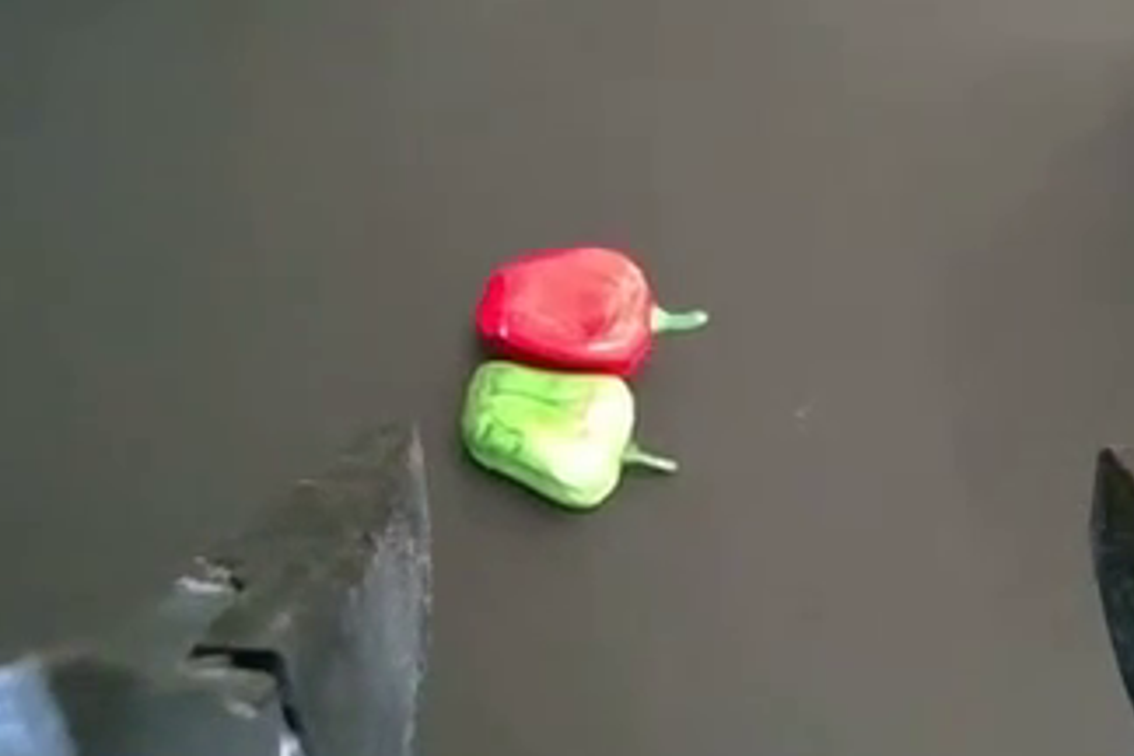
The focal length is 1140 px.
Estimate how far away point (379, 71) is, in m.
0.293
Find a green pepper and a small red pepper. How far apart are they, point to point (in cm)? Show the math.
Green pepper: at (547, 421), depth ≈ 24.2 cm
Small red pepper: at (568, 316), depth ≈ 25.0 cm
Difference across the image ≈ 2.3 cm
Depth difference = 25.0 − 24.2 = 0.8 cm
Straight-line distance = √(difference across the image² + depth difference²) = √(2.3² + 0.8²) = 2.4 cm
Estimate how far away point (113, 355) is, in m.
0.250
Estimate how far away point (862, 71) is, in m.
0.319
